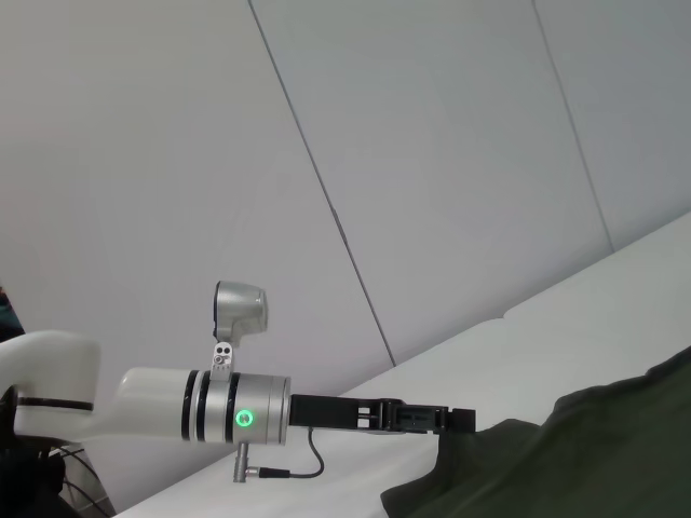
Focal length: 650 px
pixel [186, 249] depth from viewpoint: 81.1 cm.
measured depth of pixel [513, 309]: 93.0 cm.
pixel [486, 353] camera depth: 81.2 cm.
3D dist pixel [123, 108] to pixel [538, 488]: 60.5 cm.
